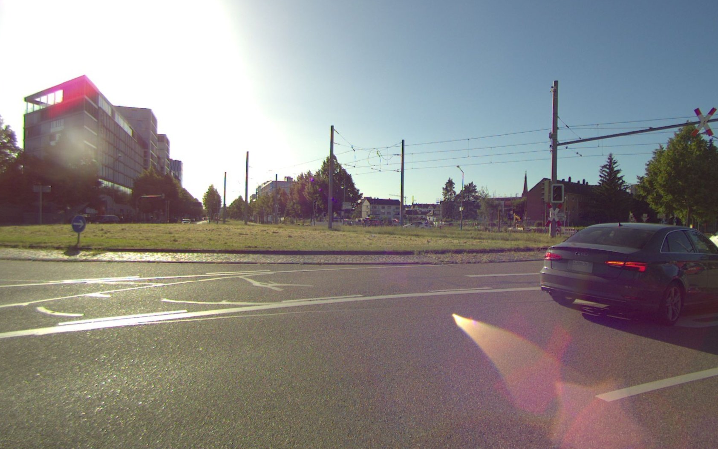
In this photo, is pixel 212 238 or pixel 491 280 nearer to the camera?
pixel 491 280

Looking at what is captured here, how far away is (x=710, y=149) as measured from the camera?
43201mm

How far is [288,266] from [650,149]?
50355 mm

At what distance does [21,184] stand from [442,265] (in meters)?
57.5

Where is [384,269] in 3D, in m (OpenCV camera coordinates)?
(0.64, 1.07, 10.36)

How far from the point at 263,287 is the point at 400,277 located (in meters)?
3.08

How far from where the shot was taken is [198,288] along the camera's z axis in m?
7.55

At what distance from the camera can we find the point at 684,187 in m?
42.7

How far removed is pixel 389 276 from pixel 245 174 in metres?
43.0

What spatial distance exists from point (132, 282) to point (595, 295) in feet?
25.5

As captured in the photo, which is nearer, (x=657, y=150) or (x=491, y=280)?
(x=491, y=280)

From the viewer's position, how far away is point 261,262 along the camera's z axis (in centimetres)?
1086

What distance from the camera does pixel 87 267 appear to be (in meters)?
9.38

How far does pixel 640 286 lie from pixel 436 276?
4208mm

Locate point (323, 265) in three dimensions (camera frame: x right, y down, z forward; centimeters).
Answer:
(-92, 101, 1089)

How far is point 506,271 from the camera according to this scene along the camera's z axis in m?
10.7

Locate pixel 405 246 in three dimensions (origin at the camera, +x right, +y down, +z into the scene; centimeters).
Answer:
(165, 73, 1494)

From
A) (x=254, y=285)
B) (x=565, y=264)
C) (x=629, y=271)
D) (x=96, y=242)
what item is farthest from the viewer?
(x=96, y=242)

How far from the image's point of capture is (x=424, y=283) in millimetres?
8541

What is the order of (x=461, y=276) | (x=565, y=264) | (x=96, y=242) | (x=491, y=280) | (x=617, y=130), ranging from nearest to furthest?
1. (x=565, y=264)
2. (x=491, y=280)
3. (x=461, y=276)
4. (x=96, y=242)
5. (x=617, y=130)

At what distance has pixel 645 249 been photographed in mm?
5883

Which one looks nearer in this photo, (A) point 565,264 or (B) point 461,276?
(A) point 565,264

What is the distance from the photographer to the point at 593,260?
566 centimetres
